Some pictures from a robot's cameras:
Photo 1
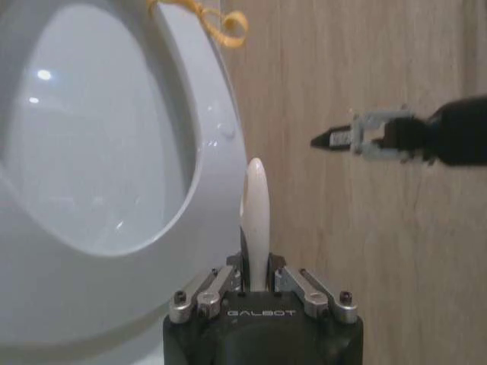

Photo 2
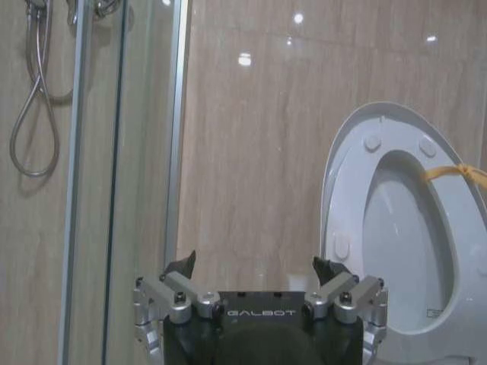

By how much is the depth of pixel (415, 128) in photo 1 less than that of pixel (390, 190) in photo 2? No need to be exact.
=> 350 millimetres
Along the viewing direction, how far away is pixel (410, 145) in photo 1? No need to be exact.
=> ~256 millimetres
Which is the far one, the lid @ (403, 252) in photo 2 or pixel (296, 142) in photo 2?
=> pixel (296, 142) in photo 2
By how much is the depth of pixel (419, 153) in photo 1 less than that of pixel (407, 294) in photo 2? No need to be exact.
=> 309 millimetres
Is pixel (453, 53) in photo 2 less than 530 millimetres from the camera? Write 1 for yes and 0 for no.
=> 0
